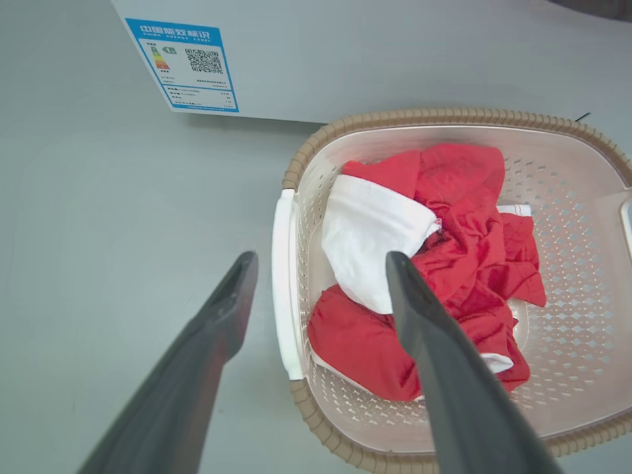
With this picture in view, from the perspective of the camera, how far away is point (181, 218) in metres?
0.333

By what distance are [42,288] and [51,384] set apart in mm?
90

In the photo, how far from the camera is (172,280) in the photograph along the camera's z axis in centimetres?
31.3

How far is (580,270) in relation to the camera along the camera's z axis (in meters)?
0.266

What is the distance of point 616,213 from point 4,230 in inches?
21.67

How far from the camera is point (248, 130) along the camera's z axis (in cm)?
36.8

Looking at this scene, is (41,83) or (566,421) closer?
(566,421)

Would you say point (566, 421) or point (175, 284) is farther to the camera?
point (175, 284)

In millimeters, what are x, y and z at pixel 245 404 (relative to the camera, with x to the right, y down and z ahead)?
(-64, 154, 286)

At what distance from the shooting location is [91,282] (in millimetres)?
305

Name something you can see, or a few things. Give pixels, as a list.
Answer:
- basket (457,117)

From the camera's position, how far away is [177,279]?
0.314 m

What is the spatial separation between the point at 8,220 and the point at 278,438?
341 mm

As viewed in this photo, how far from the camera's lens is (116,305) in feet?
0.986

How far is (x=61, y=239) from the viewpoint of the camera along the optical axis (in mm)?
314

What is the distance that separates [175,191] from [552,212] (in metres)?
0.368

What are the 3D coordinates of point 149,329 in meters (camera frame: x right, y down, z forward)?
(-0.157, 0.087, 0.297)
